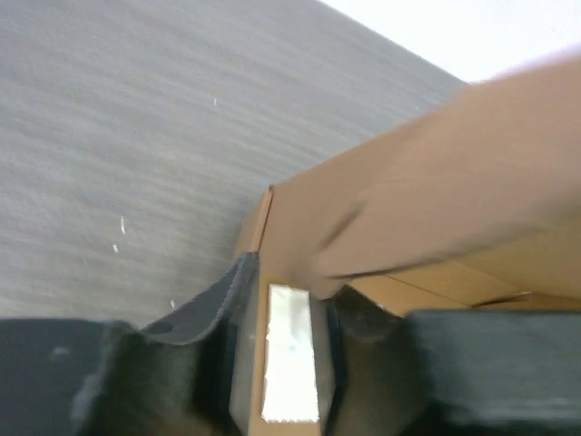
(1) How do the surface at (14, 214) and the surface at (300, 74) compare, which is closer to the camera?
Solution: The surface at (14, 214).
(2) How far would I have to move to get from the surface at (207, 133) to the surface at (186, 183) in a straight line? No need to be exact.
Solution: 2 in.
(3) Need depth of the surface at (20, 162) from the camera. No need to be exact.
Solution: 9 in.
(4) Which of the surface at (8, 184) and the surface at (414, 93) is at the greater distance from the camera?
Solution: The surface at (414, 93).
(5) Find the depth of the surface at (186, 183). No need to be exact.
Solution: 11 in.
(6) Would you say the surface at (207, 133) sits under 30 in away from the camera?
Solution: Yes.
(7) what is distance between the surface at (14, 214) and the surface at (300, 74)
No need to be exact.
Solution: 12 in.
